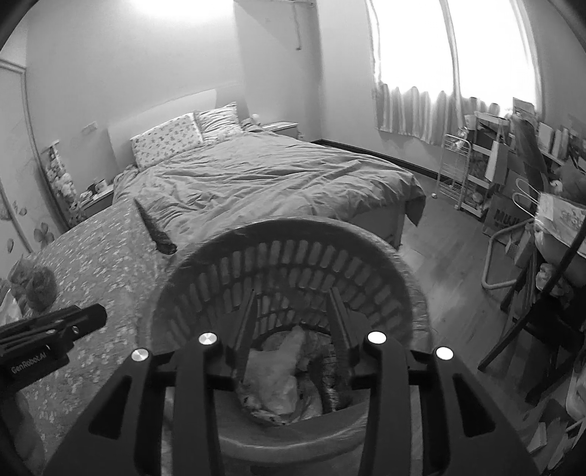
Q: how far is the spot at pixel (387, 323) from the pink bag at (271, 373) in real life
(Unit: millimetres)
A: 181 millimeters
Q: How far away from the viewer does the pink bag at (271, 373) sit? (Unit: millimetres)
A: 293 millimeters
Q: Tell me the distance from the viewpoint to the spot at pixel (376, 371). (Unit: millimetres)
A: 62 millimeters
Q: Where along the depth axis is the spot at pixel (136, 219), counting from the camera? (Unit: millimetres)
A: 406 millimeters
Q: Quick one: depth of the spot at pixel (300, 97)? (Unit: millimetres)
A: 2626 millimeters
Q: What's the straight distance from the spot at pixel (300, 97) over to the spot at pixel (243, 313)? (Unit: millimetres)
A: 3138 millimeters
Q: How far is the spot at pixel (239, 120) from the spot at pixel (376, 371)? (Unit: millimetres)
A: 2583 millimeters
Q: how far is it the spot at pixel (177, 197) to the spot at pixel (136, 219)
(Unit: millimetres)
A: 714 millimeters
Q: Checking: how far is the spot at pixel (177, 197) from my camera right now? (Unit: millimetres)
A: 1052 millimeters
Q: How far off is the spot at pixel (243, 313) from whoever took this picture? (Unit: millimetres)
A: 94 millimeters
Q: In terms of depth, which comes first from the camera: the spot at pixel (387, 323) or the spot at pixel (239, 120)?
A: the spot at pixel (387, 323)
